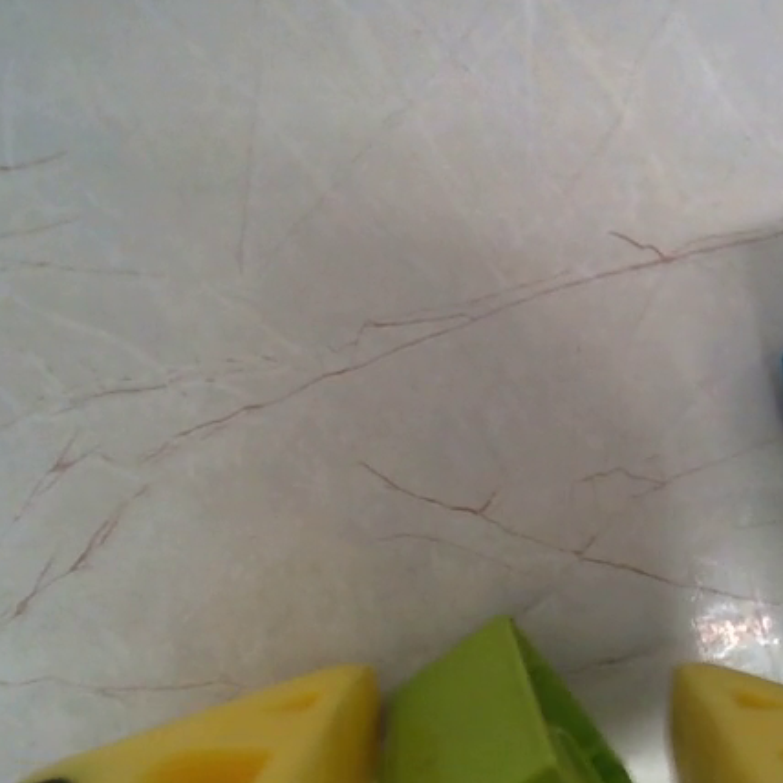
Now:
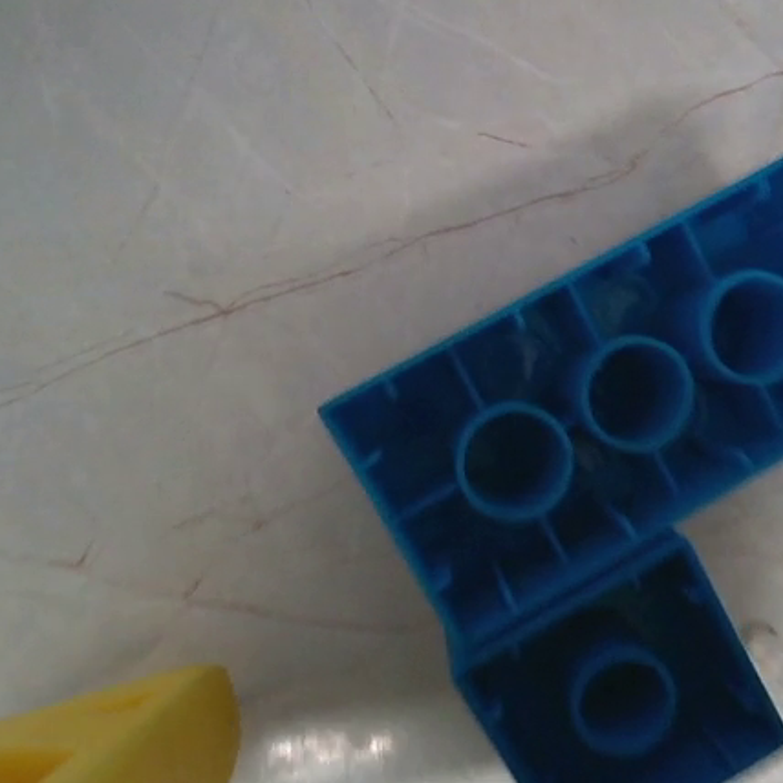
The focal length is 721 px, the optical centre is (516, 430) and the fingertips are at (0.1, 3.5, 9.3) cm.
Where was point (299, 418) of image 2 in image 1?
[718, 379]
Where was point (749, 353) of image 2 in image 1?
out of view
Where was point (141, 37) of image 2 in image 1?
out of view
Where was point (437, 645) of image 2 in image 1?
out of view
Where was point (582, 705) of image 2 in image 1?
out of view
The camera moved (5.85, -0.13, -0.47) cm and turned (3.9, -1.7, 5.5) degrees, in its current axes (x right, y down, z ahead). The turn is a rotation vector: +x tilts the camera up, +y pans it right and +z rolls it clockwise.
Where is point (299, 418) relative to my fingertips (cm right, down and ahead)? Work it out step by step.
Match in image 1: (718, 379)
Lens distortion: small
Without the rotation = (718, 379) rotated by (-3.9, 1.7, -5.5) degrees = (737, 408)
Parallax in x = 737 - 299 = 438 px
Pixels from centre = 737 - 516 = 221 px
Depth = (focal length × move right - pixels from centre × move ahead) / parallax = (721 × 5.85 - 221 × (-0.47)) / 438 = (4217.85 - (-103.87)) / 438 = 4321.72 / 438 = 9.9 cm
Right of the camera = (x - centre x) × depth / focal length = (299 - 516) × 9.9 / 721 = -3.0 cm
Down from the camera = (y - centre y) × depth / focal length = (418 - 430) × 9.9 / 721 = -0.2 cm
From the fingertips = (right, down, depth) - fingertips = (-3.0, -0.2, 9.9) - (0.1, 3.5, 9.3) = (-3.1, -3.7, 0.6) cm
Is that point where the fingertips would close? no
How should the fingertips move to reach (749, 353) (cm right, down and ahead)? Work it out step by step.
Match in image 1: out of view, so can't triangulate
Depth by eye ≈ 8.8 cm
Right of the camera = (x - centre x) × depth / focal length = (749 - 516) × 8.8 / 721 = 2.8 cm
Down from the camera = (y - centre y) × depth / focal length = (353 - 430) × 8.8 / 721 = -0.9 cm
From the fingertips = (right, down, depth) - fingertips = (2.8, -0.9, 8.8) - (0.1, 3.5, 9.3) = (2.7, -4.4, -0.5) cm
Is that point where the fingertips would close? no
